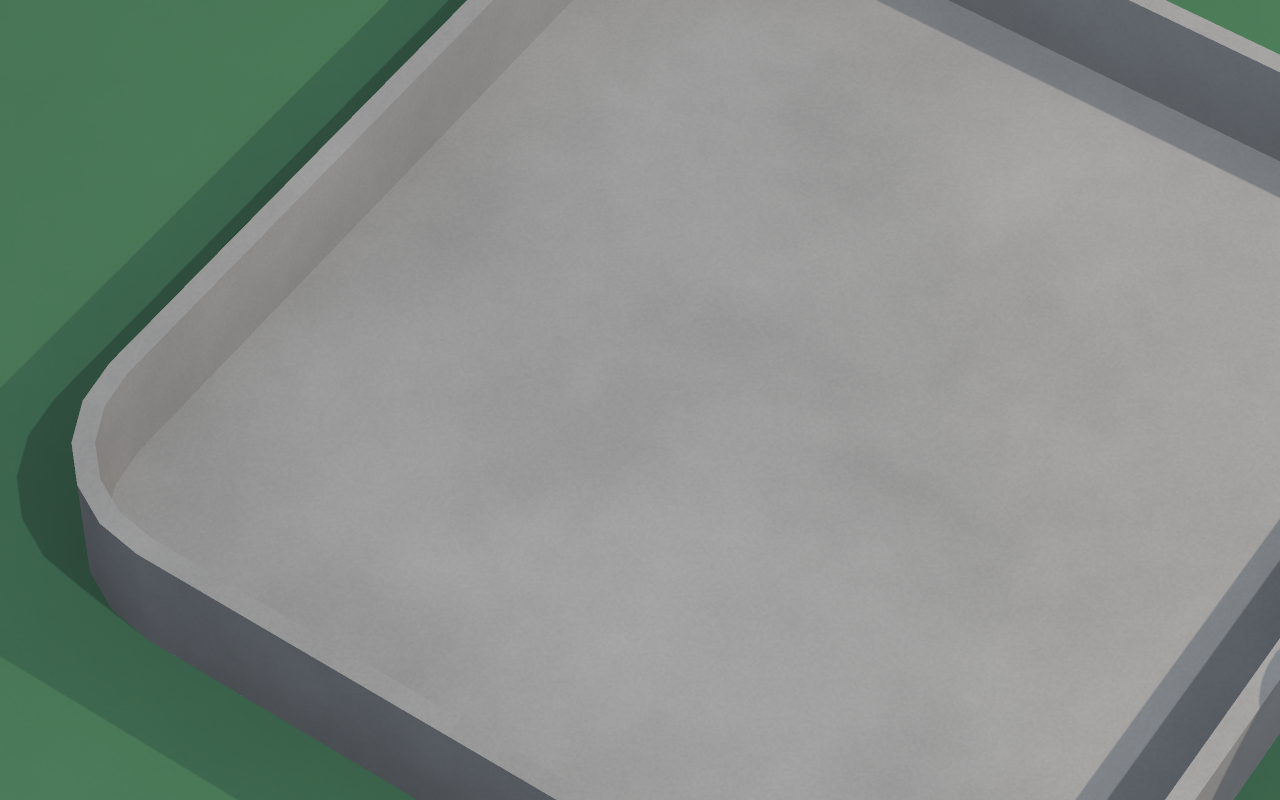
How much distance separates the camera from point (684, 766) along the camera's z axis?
32.10 inches

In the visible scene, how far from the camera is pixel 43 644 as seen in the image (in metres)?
0.834

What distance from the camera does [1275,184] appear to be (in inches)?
36.02

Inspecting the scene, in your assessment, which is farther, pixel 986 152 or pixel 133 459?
pixel 986 152

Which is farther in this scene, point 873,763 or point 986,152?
point 986,152

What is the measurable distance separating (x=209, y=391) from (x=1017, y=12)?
20.9 cm

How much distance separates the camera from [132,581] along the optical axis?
82.3 cm

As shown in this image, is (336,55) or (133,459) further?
(336,55)

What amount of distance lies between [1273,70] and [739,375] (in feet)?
0.453

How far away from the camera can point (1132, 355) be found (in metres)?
0.883

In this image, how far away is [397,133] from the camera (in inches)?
35.38

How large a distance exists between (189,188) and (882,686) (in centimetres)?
20.2

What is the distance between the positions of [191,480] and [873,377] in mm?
148

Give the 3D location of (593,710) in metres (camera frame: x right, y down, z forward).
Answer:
(-0.009, 0.063, 0.823)

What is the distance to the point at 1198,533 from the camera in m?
0.854

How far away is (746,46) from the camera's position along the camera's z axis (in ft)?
3.078

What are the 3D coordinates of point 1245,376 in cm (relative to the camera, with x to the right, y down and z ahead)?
(13.1, -0.5, 88.0)

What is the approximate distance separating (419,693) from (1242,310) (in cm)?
20.4

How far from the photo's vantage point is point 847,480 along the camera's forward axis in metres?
0.861

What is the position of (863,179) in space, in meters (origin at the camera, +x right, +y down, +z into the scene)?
(0.050, -0.049, 0.914)

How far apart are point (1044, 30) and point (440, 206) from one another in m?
0.146
